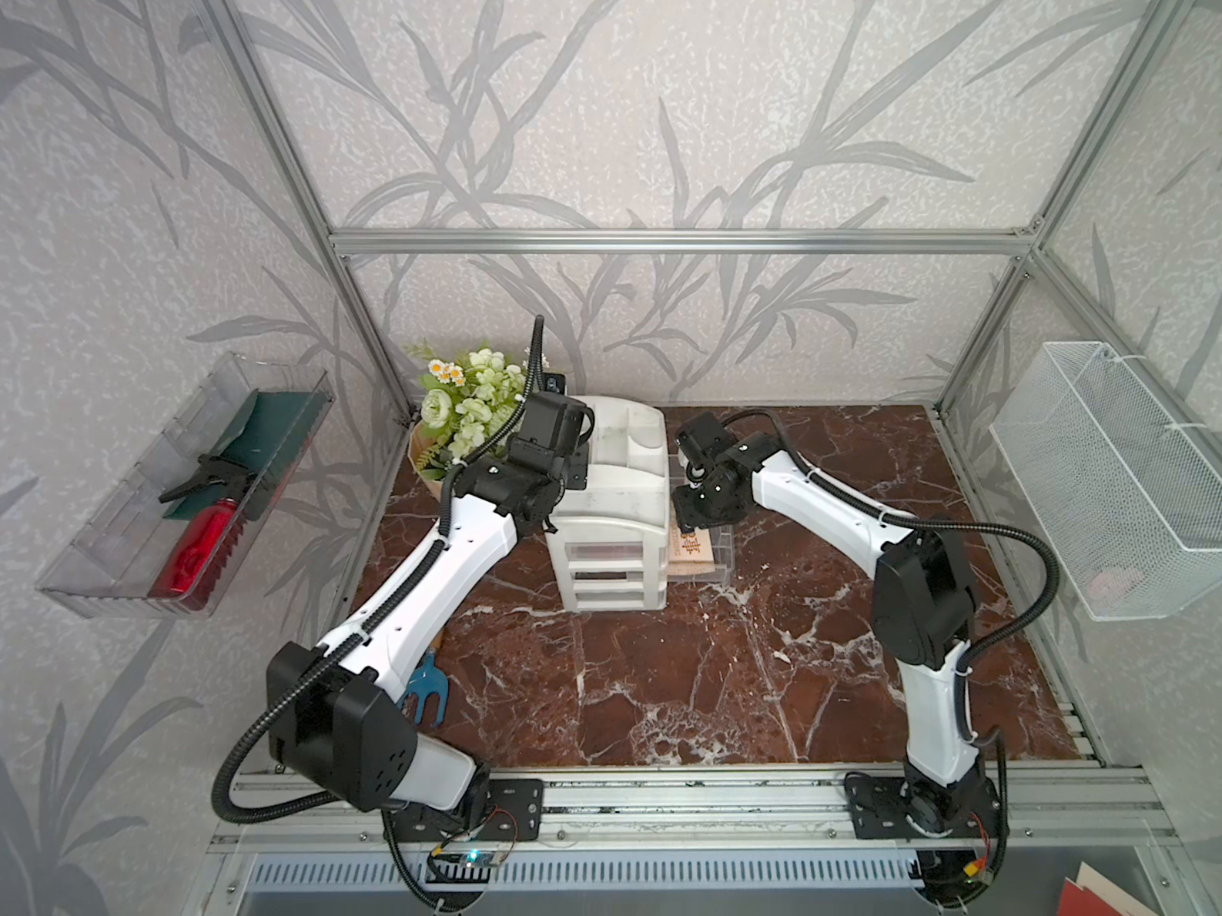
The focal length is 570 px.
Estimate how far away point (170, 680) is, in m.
0.679
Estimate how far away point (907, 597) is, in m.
0.511
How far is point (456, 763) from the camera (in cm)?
61.9
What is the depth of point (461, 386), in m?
0.840
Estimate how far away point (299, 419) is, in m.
0.712
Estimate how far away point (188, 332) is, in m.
0.698
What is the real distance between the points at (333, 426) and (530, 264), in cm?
45.8
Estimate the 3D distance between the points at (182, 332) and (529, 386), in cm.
45.5
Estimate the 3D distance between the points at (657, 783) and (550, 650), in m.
0.250
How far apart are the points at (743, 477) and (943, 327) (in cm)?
71.4
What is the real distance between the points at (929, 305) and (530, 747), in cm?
103.6
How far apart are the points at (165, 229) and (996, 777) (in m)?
1.246
